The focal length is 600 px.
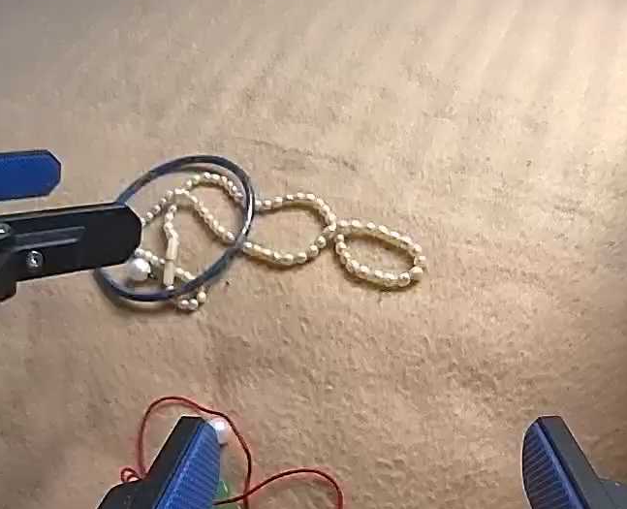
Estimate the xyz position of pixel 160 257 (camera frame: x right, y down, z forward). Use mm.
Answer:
(-60, 1, 227)

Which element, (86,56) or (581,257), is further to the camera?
(86,56)

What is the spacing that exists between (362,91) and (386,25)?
5.0 cm

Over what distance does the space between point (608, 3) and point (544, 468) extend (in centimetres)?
26.4

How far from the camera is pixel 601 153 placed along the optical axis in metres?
0.213

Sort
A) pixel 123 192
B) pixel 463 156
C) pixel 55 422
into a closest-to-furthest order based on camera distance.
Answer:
pixel 55 422
pixel 463 156
pixel 123 192

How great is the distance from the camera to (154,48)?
0.307 meters

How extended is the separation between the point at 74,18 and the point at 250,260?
0.245m

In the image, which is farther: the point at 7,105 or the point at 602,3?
the point at 7,105

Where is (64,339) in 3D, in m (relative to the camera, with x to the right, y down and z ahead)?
(-0.097, 0.032, 0.216)

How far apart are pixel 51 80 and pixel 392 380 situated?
262 millimetres

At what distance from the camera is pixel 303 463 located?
0.571 ft

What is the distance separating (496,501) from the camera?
155mm

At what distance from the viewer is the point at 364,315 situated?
0.642 feet

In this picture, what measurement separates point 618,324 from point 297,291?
11.0 cm

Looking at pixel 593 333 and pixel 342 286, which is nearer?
pixel 593 333

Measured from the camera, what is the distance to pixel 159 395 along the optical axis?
196 millimetres

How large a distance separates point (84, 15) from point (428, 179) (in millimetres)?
264

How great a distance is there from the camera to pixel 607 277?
0.605 ft

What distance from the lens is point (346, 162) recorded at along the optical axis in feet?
0.768

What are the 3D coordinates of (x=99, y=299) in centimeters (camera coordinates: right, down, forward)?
(-8.4, 1.7, 22.3)

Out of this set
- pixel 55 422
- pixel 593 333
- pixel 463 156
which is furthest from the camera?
pixel 463 156

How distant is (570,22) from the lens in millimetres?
260
